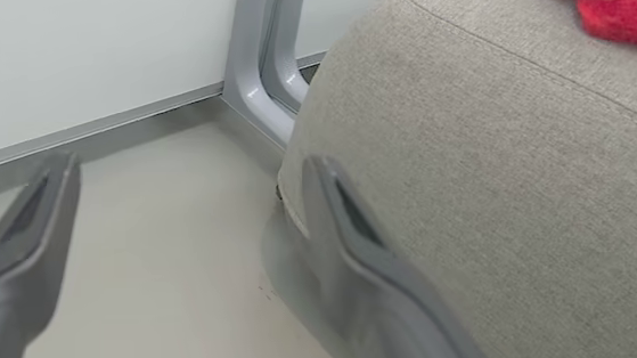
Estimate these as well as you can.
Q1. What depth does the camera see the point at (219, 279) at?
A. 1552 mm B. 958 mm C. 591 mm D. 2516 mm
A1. C. 591 mm

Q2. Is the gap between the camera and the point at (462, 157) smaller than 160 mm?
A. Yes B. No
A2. B. No

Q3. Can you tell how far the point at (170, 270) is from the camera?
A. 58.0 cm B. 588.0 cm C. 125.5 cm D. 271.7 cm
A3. A. 58.0 cm

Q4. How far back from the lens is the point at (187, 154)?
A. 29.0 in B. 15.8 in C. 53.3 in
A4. A. 29.0 in

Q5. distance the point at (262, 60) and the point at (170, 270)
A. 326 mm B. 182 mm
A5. A. 326 mm

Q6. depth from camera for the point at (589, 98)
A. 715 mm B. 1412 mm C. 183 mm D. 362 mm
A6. D. 362 mm

